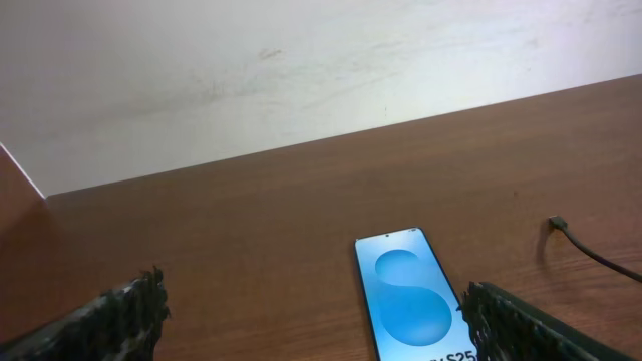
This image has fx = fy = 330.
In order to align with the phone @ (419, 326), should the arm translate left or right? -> Right.
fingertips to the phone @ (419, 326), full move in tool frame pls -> Right by 3.1 inches, down by 5.7 inches and forward by 4.3 inches.
